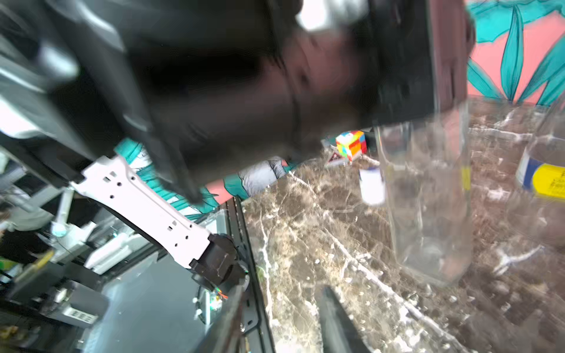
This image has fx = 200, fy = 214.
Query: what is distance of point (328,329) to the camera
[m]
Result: It's 0.075 metres away.
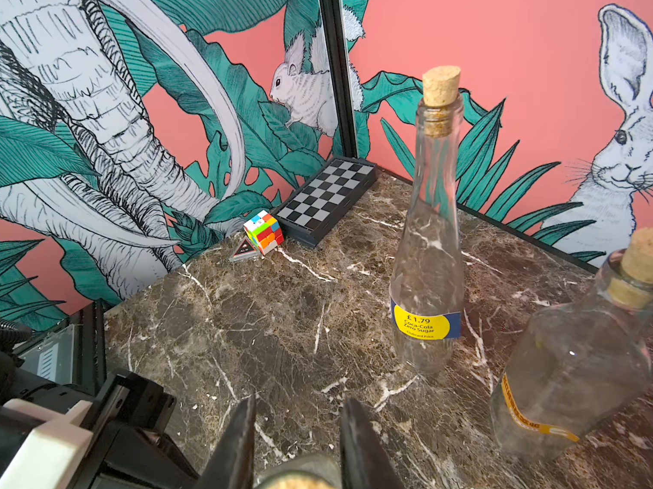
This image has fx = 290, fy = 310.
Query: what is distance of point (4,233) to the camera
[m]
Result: It's 0.455 metres away.
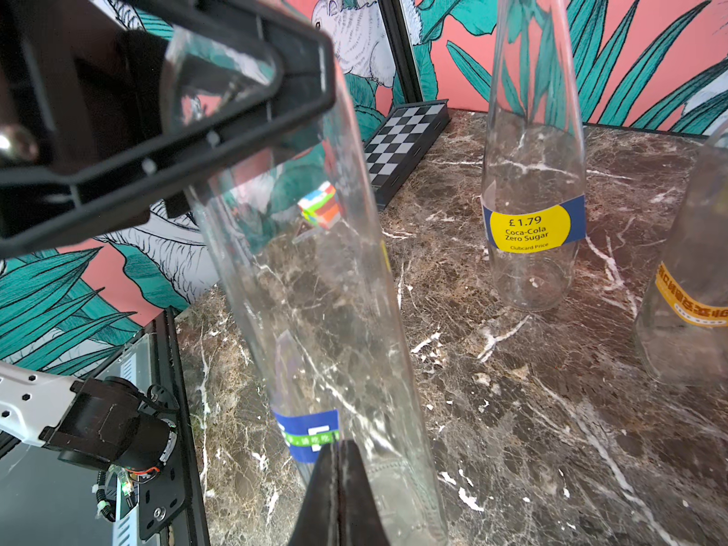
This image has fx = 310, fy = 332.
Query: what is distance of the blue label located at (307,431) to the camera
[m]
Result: It's 0.103 metres away.
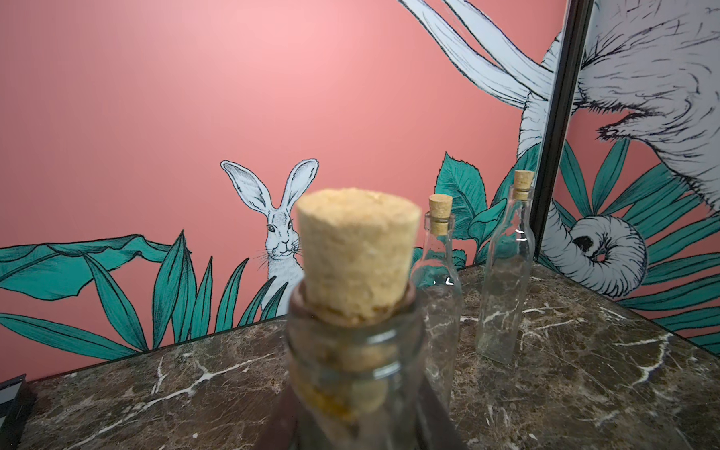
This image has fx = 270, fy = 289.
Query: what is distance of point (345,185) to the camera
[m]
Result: It's 0.539 metres away.
